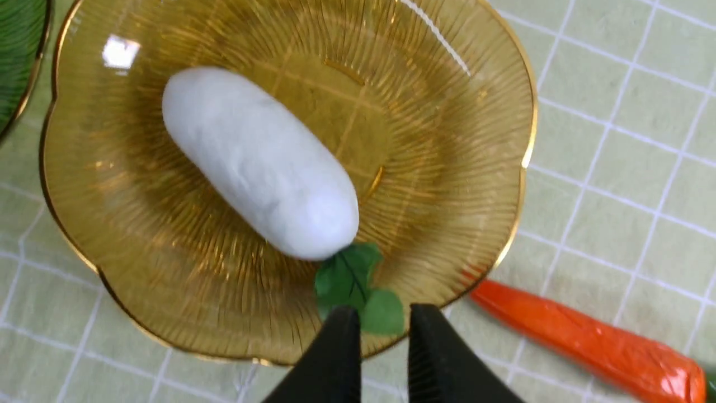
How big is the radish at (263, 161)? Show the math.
Actual span ≈ 12.1 cm
Opposite edges: (178, 73), (346, 246)
Span in the image = √((346 - 178)² + (246 - 73)²) = 241 px
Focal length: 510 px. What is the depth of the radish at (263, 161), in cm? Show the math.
Distance from the camera = focal length × actual span / span in the image = 510 × 12.1 / 241 = 25.6 cm
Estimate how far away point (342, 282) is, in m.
0.26
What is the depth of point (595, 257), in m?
0.30
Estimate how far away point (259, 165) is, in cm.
24.6
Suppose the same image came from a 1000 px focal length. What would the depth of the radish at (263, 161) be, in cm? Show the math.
Distance from the camera = focal length × actual span / span in the image = 1000 × 12.1 / 241 = 50.2 cm
